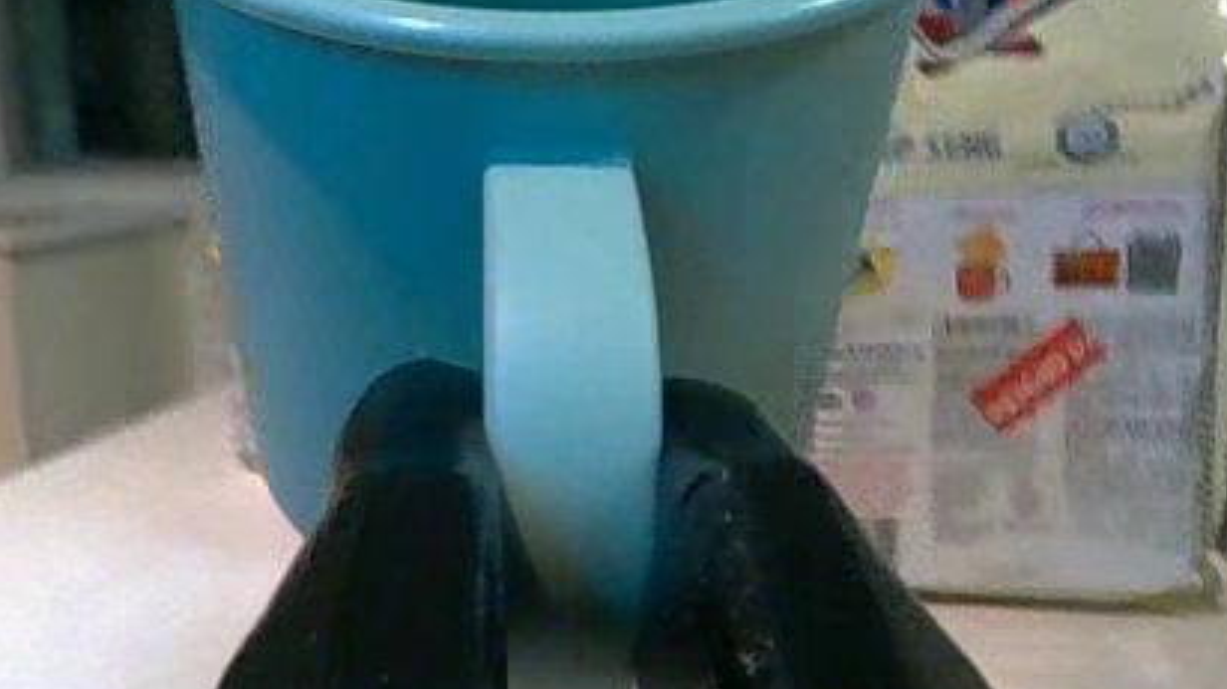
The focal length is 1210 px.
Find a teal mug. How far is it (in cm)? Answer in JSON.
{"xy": [550, 31], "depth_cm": 9.2}
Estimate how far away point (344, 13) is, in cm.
9.5
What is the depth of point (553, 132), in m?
0.097
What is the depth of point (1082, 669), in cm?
36.8
